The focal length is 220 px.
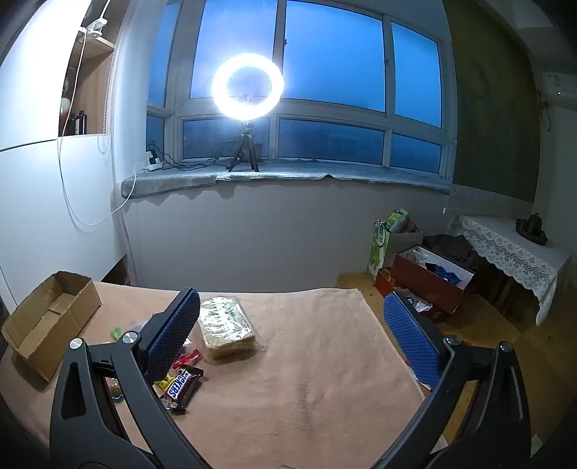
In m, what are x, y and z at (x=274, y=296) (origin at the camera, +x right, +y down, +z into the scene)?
(-0.033, 0.142, 0.450)

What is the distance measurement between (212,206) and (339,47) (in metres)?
1.520

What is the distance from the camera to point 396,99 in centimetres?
142.3

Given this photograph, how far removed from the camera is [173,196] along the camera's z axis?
0.755m

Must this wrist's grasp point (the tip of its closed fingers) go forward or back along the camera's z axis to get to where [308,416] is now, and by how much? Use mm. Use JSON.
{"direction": "forward", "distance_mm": 76}

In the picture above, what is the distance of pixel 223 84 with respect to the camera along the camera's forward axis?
0.684 metres

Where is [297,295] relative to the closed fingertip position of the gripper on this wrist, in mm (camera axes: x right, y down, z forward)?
(14, 105, 326)

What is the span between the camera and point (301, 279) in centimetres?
95.8

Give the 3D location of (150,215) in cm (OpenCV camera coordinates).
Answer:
(-55.9, -5.2, 76.2)

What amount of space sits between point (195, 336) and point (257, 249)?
56.1 centimetres

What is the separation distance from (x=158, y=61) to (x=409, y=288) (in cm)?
185.5

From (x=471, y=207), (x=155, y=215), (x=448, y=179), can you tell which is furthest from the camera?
(x=448, y=179)

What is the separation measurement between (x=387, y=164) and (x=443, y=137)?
71.9cm

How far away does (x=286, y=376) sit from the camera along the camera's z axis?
10.57 inches

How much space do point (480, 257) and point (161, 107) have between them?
75.59 inches

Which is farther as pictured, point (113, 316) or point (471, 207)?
point (471, 207)

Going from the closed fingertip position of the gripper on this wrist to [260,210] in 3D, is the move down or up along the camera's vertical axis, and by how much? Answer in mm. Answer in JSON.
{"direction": "up", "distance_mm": 103}

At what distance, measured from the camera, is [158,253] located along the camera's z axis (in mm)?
822

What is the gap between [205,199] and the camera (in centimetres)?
77.7

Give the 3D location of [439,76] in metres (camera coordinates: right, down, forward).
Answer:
(1.393, -1.413, 1.340)

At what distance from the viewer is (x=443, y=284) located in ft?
1.932

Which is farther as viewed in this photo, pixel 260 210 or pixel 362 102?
pixel 362 102

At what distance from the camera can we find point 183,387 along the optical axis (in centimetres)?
21.3

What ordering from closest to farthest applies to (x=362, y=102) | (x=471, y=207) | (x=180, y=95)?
(x=471, y=207)
(x=180, y=95)
(x=362, y=102)

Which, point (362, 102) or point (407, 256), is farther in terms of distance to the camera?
point (362, 102)

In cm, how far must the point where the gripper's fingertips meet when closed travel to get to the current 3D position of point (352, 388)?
23.7

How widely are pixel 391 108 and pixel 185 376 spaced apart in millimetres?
1934
